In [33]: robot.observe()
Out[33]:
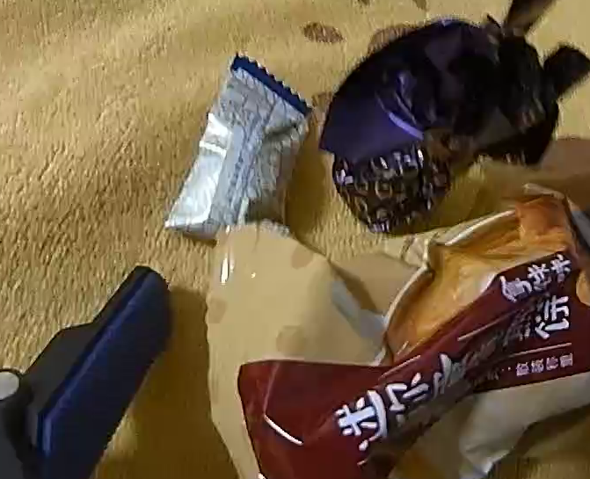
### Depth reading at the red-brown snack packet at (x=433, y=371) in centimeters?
Depth: 9.2 centimetres.

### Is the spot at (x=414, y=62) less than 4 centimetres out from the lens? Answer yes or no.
no

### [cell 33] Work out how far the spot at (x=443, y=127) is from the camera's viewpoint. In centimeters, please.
It's 9.0 centimetres away.

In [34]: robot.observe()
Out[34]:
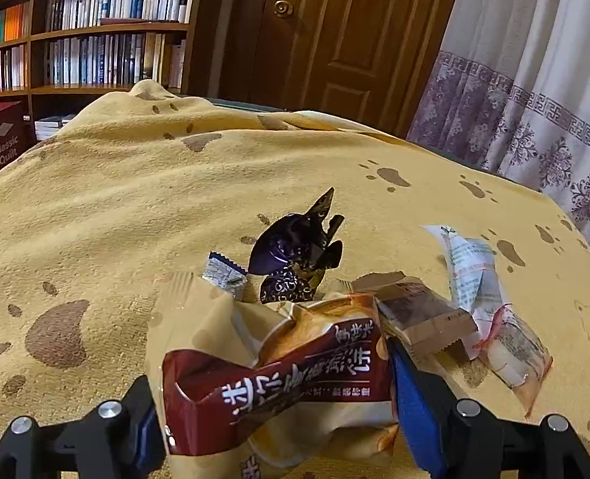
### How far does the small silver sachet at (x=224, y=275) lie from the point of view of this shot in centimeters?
Its depth is about 18.6 centimetres.

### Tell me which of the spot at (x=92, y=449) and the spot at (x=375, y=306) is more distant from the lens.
the spot at (x=375, y=306)

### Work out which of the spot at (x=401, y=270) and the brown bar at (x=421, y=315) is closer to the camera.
The brown bar at (x=421, y=315) is the nearer one.

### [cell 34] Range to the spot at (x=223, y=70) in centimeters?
Roughly 121.9 centimetres from the viewpoint.

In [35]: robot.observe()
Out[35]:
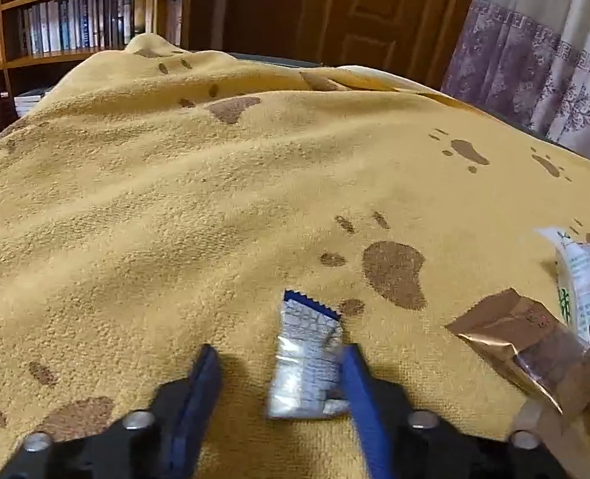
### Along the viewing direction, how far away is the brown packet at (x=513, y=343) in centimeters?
The depth is 13.1 centimetres.

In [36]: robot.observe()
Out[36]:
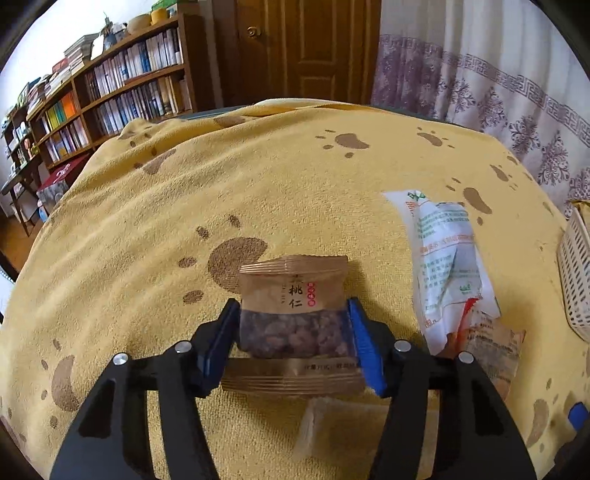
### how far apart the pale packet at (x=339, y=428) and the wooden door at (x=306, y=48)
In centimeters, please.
Looks like 129.2 centimetres.

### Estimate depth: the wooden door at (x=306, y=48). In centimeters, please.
Roughly 81.9 centimetres from the viewpoint.

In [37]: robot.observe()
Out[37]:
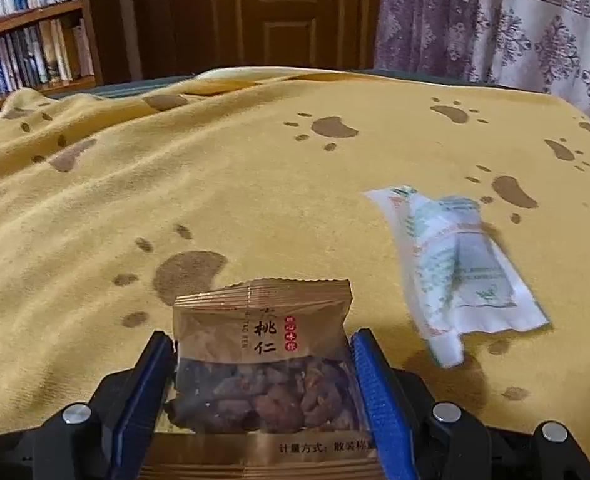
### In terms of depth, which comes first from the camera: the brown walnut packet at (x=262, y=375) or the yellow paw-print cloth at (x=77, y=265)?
The brown walnut packet is closest.

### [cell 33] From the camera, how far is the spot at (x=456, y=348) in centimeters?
Roughly 9.3 centimetres from the viewpoint.

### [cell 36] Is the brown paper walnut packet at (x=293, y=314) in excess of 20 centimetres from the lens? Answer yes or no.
no

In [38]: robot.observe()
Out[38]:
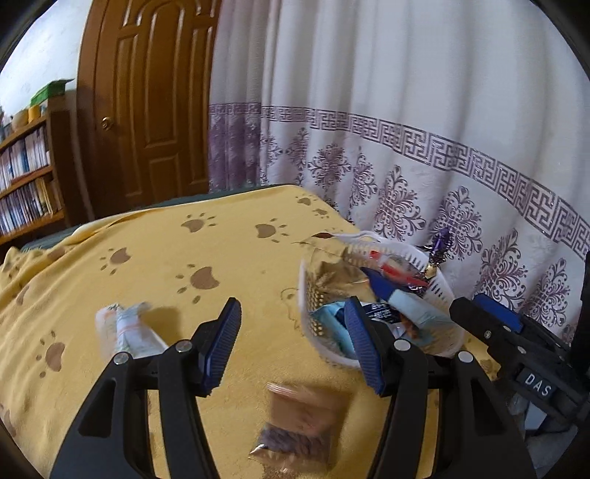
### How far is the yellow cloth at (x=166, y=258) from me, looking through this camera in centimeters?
The depth is 30.2 centimetres.

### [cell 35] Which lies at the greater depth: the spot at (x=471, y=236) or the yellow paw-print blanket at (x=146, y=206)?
Probably the spot at (x=471, y=236).

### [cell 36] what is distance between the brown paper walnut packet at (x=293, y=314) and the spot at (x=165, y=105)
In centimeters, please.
About 125.5 centimetres.

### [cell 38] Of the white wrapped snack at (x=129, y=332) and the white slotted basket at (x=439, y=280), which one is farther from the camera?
The farther one is the white slotted basket.

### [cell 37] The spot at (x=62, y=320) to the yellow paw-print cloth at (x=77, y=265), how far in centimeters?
Looks like 3.7 centimetres.

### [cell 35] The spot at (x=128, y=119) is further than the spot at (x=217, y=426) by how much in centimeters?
It's 10.6 centimetres farther away.

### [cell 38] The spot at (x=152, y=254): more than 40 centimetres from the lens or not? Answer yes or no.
no

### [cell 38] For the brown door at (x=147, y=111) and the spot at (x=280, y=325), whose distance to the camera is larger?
The brown door at (x=147, y=111) is the farther one.

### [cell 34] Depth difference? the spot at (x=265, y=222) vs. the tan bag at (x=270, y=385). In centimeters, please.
Roughly 17.2 centimetres farther from the camera.

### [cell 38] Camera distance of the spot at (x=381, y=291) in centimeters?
About 20.9 centimetres from the camera.

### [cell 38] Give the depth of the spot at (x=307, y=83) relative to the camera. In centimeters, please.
The spot at (x=307, y=83) sits about 55.1 centimetres away.

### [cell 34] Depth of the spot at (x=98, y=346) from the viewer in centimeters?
It's roughly 13.5 centimetres from the lens.

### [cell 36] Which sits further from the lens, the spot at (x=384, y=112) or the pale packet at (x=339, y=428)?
The spot at (x=384, y=112) lies farther out.

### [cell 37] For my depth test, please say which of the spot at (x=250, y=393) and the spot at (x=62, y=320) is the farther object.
The spot at (x=62, y=320) is the more distant one.

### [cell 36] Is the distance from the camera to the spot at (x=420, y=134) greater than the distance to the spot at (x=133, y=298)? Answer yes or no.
yes

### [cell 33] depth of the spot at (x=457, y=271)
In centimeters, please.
About 10.5 centimetres.

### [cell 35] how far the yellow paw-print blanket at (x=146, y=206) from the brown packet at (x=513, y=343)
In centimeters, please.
Roughly 18.4 centimetres in a straight line.

